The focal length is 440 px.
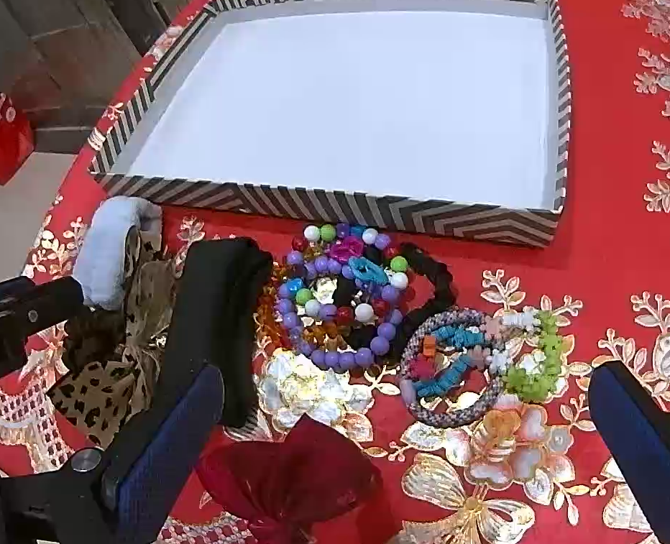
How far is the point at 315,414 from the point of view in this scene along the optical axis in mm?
228

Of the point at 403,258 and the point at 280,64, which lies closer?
the point at 403,258

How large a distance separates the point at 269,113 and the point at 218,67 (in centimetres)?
10.3

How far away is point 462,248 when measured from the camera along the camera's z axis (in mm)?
243

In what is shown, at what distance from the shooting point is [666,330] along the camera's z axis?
189 mm

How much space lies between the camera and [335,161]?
0.941 ft

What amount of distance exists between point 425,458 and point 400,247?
11.5 centimetres

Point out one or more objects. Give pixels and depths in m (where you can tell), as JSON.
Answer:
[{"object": "striped tray", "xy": [323, 208], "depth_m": 0.246}, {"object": "beaded bracelets", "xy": [345, 305]}]

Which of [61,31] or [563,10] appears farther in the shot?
[61,31]

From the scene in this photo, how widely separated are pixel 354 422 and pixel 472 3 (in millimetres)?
334

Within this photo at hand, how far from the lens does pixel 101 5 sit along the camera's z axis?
3.228ft

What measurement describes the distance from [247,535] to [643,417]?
21.0 centimetres

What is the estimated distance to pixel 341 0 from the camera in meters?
0.348

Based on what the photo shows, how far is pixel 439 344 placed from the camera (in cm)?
21.5

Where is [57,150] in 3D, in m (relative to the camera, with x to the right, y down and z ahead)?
(-1.411, -0.563, 1.848)

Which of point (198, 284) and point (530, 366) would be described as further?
point (198, 284)

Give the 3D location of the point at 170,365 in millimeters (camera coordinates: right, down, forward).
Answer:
(-93, 53, 233)

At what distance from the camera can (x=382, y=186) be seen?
0.269 m
